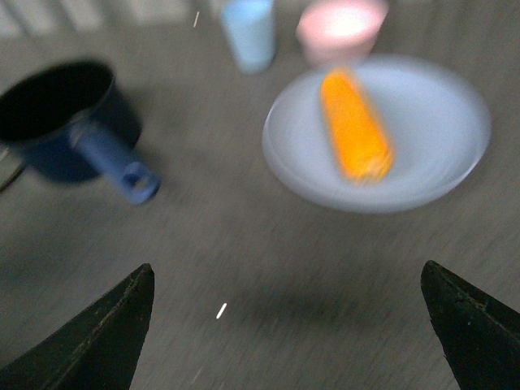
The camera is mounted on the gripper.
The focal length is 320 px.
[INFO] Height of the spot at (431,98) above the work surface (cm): 1.7
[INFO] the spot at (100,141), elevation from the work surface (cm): 8.1
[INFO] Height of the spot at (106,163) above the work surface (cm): 8.5
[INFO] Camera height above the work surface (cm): 27.4
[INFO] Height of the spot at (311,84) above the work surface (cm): 2.6
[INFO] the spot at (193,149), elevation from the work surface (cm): 0.0
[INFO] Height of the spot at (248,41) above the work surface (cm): 4.8
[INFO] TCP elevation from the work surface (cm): 18.0
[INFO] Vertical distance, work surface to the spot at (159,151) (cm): 0.0
